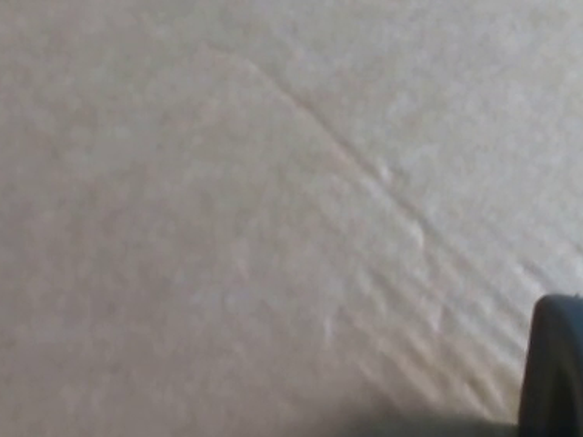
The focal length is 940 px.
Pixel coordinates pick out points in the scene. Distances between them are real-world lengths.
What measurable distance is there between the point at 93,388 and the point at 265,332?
0.074 ft

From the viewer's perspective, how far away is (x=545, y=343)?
0.11 metres

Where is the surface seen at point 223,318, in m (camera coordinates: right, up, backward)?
(-0.009, -0.013, -0.121)

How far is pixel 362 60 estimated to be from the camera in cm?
14.5

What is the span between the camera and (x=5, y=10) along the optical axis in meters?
0.14

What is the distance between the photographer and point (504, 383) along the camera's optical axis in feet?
0.41

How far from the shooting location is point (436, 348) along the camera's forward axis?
12.6 centimetres

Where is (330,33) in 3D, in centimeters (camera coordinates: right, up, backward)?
(0.6, 2.9, -14.6)

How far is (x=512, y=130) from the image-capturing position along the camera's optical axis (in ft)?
0.48

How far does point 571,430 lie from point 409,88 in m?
0.06

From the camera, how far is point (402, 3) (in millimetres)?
152

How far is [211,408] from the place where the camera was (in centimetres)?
11.6

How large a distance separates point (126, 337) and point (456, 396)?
0.04 metres

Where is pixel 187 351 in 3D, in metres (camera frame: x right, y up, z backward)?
(-0.013, -0.017, -0.118)

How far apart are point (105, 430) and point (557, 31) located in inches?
3.84

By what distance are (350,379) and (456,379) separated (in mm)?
14

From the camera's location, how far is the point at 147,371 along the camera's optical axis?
116mm

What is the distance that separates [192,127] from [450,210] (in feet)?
0.13
